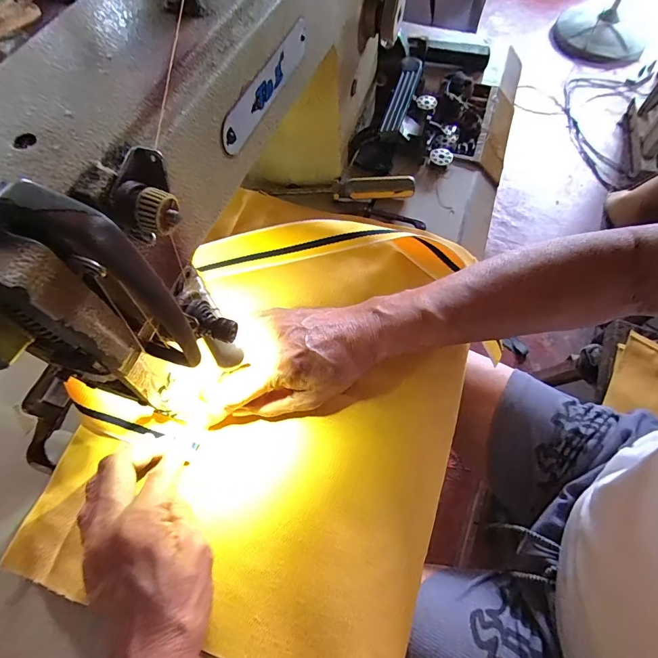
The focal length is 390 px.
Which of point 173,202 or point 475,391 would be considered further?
point 475,391

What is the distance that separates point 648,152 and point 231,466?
6.394 ft

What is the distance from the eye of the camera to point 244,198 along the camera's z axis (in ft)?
1.344

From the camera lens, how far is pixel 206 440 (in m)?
0.297

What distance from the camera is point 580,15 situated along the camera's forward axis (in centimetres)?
191.0

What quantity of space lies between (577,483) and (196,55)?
510 millimetres

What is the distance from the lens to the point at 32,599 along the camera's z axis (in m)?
0.256

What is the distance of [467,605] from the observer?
40.6cm

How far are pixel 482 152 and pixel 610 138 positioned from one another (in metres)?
1.775

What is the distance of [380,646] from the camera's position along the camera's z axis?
0.250m

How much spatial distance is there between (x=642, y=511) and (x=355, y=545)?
189 millimetres

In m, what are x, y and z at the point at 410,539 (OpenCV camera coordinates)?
(0.062, 0.159, 0.294)

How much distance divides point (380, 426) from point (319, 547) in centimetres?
9.9

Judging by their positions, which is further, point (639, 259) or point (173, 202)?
point (639, 259)

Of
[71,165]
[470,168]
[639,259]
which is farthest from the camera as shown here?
[470,168]

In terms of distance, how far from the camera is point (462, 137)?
1.505 feet

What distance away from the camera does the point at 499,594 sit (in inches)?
16.39

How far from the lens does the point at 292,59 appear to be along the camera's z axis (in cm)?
23.0

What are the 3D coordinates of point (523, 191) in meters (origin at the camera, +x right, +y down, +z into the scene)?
(0.748, -0.527, 1.494)

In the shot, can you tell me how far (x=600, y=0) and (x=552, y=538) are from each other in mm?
2622

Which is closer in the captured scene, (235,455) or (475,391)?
(235,455)

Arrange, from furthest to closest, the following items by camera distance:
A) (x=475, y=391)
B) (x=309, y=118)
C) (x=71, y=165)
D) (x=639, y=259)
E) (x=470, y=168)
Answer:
1. (x=475, y=391)
2. (x=470, y=168)
3. (x=309, y=118)
4. (x=639, y=259)
5. (x=71, y=165)

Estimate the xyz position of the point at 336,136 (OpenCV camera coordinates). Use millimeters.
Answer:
(8, -186, 375)
